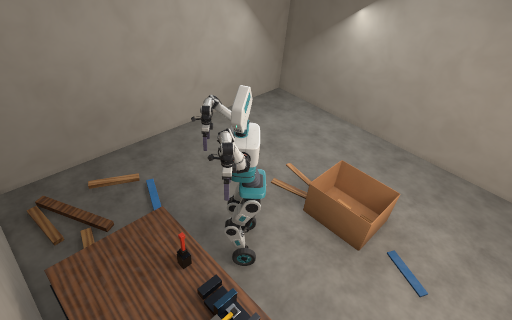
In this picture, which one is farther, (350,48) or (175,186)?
(350,48)

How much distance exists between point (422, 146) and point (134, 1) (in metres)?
3.947

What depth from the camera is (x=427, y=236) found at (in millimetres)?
3206

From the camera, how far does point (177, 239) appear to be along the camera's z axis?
1.960 meters

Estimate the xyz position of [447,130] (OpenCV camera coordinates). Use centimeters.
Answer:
(242.1, -37.3, 391.2)

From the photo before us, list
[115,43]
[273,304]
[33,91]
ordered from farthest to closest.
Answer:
[115,43]
[33,91]
[273,304]

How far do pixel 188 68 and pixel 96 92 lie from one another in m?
1.197

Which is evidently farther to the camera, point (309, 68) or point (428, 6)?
point (309, 68)

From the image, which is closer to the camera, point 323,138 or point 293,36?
point 323,138

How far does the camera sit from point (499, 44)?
3.218 meters

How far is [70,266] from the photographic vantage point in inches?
69.31

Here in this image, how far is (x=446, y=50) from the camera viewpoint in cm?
357.7

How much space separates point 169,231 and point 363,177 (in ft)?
7.178

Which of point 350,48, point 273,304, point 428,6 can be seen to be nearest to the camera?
point 273,304

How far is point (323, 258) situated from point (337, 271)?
0.167 meters

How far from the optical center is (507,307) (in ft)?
8.725

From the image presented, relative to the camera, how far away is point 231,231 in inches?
99.18

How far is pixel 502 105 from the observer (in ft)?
11.171

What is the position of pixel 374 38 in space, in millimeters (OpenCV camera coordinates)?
(1573, -1613, 4107)

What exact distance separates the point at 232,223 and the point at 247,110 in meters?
0.970

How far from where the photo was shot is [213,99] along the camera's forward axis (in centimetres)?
222.2

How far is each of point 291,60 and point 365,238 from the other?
3.404 meters

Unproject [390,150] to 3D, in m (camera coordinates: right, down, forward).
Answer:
(1.906, -0.135, 4.384)
